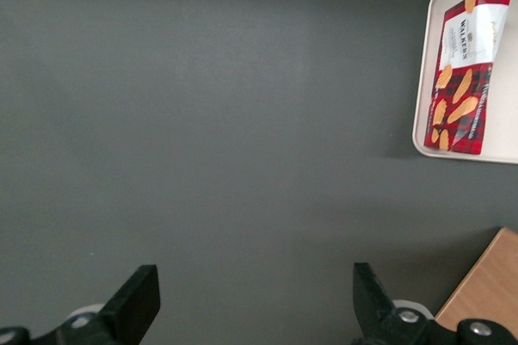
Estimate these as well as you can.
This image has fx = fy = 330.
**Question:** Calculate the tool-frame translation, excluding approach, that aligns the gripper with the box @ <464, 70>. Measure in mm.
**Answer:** Just 274mm to the right and 126mm up.

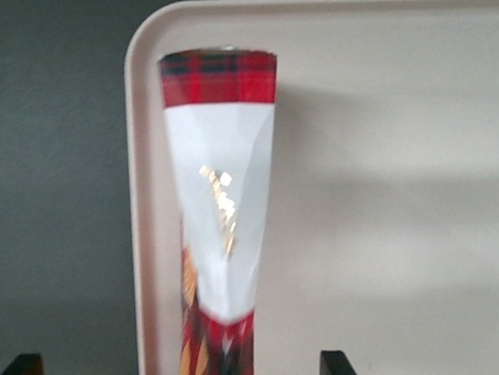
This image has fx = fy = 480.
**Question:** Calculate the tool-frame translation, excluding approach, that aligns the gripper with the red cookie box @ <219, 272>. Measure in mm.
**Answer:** Just 14mm to the right and 30mm up.

